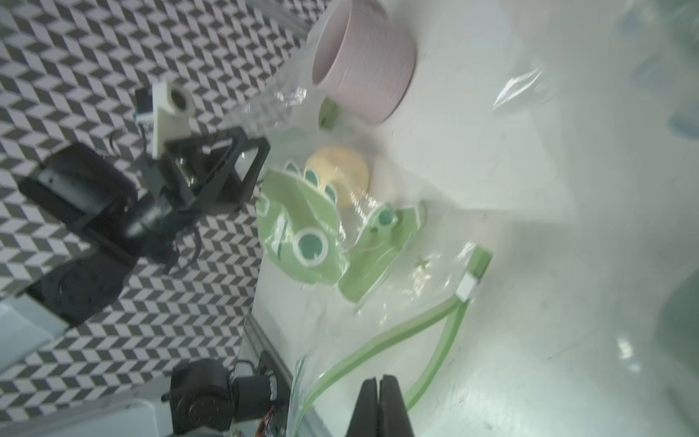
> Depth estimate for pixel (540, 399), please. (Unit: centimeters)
roughly 14 cm
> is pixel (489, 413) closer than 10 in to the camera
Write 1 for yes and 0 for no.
1
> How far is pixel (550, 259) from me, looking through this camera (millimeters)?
roughly 150 mm
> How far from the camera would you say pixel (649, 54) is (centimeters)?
roughly 13 cm
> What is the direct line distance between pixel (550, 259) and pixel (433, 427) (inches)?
roughly 5 in
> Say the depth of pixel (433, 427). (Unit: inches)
roughly 7 in
